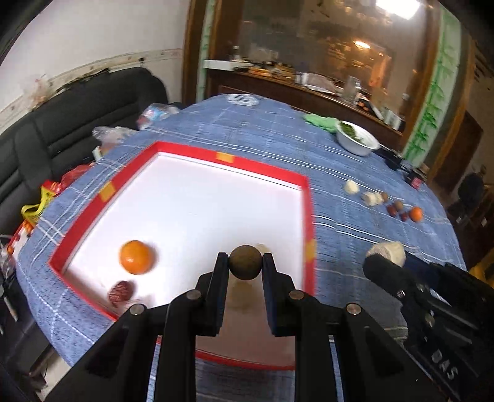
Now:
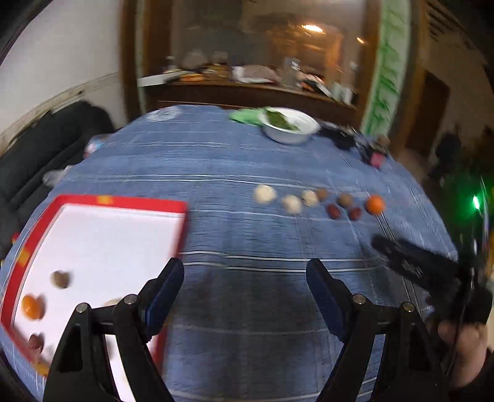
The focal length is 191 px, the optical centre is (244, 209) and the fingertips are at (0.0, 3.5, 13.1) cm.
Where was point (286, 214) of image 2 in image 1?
[364, 205]
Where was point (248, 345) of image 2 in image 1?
[358, 285]
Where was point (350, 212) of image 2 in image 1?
[401, 215]
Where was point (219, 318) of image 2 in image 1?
[340, 264]
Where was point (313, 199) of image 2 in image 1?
[380, 199]
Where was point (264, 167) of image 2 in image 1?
[343, 167]
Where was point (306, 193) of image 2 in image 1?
[376, 193]
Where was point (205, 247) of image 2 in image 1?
[320, 213]
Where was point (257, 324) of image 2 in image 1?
[361, 272]
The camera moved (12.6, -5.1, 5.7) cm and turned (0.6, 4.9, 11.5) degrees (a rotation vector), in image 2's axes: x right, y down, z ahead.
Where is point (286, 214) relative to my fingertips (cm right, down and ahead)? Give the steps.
In image 1: (364, 205)
Lens distortion: too large to triangulate
Depth ~ 24.7 cm
Right of the camera = (x - centre x) * depth / focal length = (286 - 244) * 24.7 / 191 = 5.4 cm
Down from the camera = (y - centre y) * depth / focal length = (214 - 209) * 24.7 / 191 = 0.6 cm
From the fingertips = (right, down, depth) - fingertips = (5.4, 0.6, 24.7) - (0.0, 3.5, 13.1) = (5.4, -2.9, 11.6) cm
If I closed now, would that point be between the fingertips? no
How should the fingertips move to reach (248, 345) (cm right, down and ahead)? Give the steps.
In image 1: (358, 285)
Lens distortion: too large to triangulate
Depth ~ 13.1 cm
Right of the camera ~ 0.3 cm
Down from the camera ~ 11.5 cm
From the fingertips = (right, down, depth) - fingertips = (0.3, 11.5, 13.1) - (0.0, 3.5, 13.1) = (0.3, 8.0, 0.0) cm
If I closed now, would that point be between the fingertips? no
